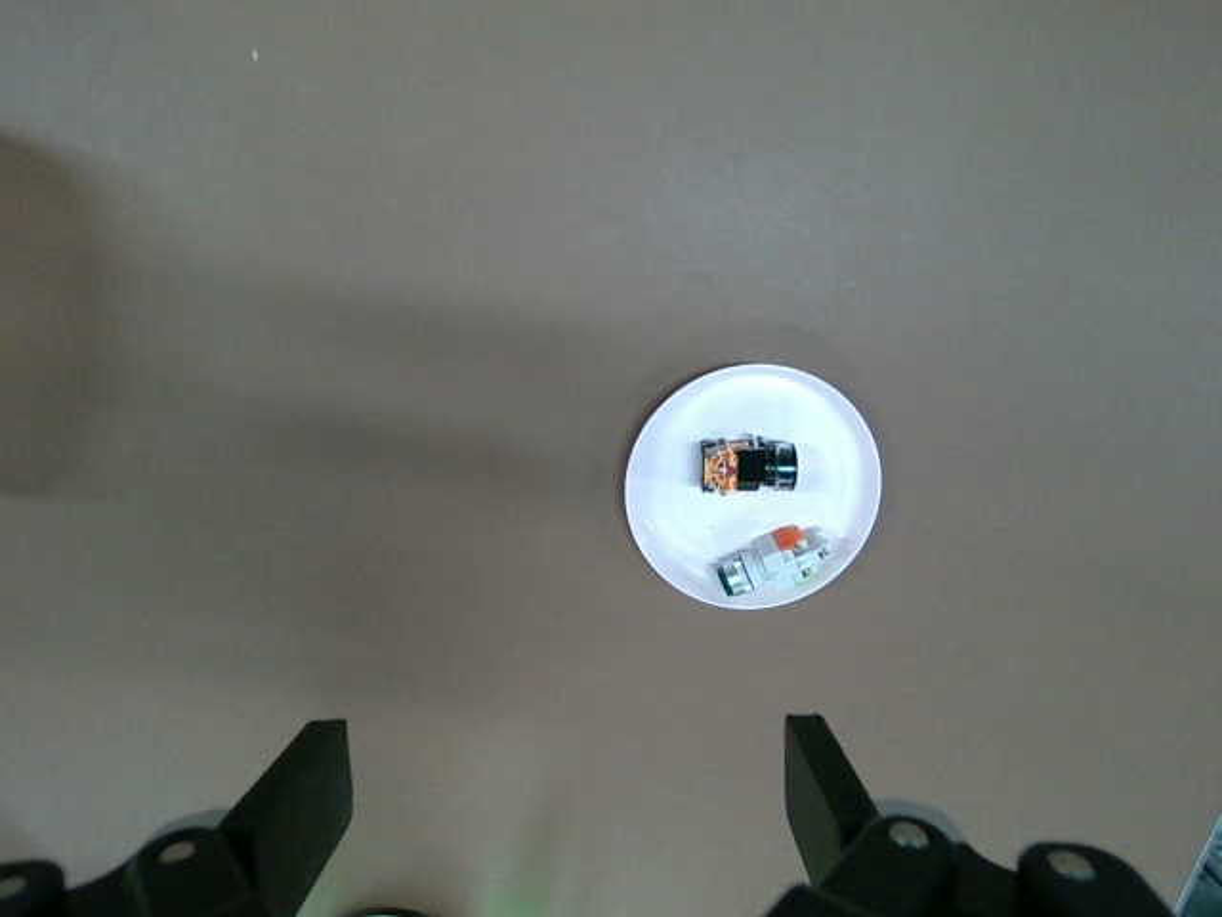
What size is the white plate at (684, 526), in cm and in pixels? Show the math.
Actual span: about 18.6 cm
Opposite edges: (625, 487), (881, 487)
Span in the image = 881 - 625 = 256 px
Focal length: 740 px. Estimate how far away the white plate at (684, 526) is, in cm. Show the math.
Distance from the camera = focal length * actual span / span in the image = 740 * 18.6 / 256 = 53.8 cm
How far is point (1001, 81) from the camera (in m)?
0.478
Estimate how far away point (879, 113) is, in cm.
48.4
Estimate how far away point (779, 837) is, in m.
0.629
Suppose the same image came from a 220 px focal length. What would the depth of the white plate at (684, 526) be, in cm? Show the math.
Distance from the camera = focal length * actual span / span in the image = 220 * 18.6 / 256 = 16.0 cm
